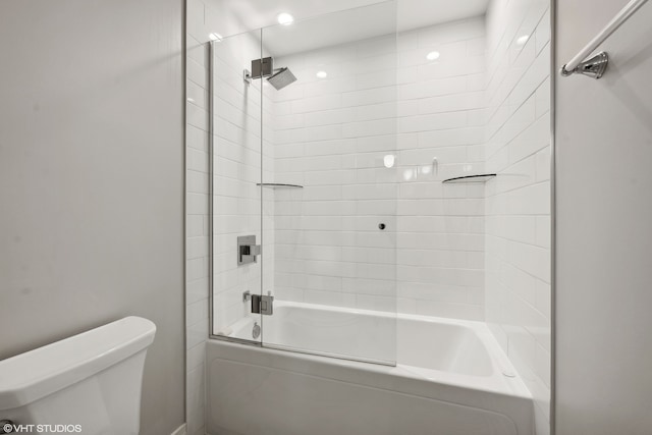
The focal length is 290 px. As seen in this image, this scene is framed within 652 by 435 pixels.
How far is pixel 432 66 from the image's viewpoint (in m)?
2.04

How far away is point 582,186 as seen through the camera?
32.2 inches

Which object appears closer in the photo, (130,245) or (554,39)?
(554,39)

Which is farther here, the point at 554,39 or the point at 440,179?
the point at 440,179

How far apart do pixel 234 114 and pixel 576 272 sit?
5.71 feet

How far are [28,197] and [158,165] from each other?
1.66 feet

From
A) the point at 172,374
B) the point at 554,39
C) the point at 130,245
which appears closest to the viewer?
the point at 554,39

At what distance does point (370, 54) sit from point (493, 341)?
1786mm

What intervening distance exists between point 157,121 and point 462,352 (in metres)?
2.14

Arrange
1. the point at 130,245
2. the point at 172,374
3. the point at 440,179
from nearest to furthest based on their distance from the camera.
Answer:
the point at 130,245 < the point at 172,374 < the point at 440,179

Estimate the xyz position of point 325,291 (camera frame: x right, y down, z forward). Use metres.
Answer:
(0.00, 0.44, 1.71)

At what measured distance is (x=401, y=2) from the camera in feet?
6.01

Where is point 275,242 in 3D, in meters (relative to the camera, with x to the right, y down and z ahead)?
(-0.30, 0.15, 1.72)

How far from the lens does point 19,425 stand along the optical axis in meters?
0.68

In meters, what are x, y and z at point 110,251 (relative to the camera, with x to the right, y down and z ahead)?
(-0.82, 0.13, 1.09)

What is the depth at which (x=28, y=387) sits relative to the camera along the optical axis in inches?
26.1

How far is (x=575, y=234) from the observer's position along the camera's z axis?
2.81ft

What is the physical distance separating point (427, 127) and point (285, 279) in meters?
1.45

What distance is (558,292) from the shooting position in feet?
3.11

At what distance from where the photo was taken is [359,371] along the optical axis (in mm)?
1300

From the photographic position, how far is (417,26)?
80.8 inches

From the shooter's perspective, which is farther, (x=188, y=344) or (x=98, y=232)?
(x=188, y=344)

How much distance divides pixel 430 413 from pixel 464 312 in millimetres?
974
